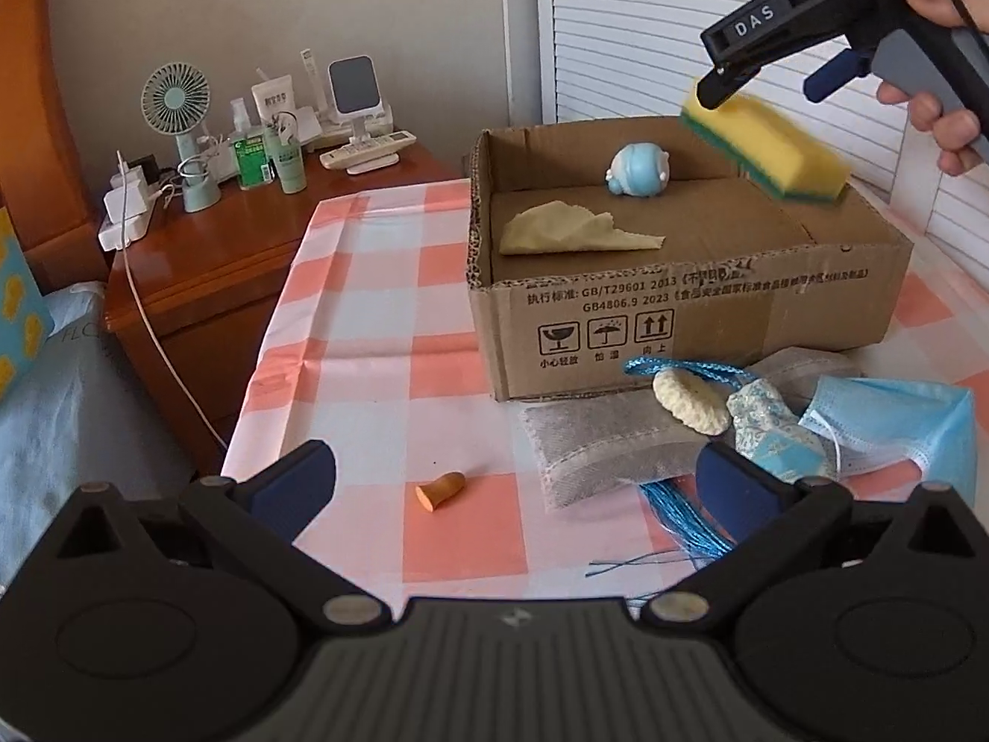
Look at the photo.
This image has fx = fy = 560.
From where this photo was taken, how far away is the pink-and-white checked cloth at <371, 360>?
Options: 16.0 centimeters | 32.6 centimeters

32.6 centimeters

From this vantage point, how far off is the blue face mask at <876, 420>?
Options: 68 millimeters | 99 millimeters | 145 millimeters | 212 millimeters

212 millimeters

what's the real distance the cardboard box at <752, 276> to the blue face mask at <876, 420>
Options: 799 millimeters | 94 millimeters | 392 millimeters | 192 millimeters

94 millimeters

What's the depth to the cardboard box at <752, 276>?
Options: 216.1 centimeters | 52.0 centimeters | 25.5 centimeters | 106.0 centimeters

25.5 centimeters

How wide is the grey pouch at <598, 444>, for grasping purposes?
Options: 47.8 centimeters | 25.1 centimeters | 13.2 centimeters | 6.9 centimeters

6.9 centimeters

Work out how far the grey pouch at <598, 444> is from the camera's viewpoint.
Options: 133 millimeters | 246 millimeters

246 millimeters

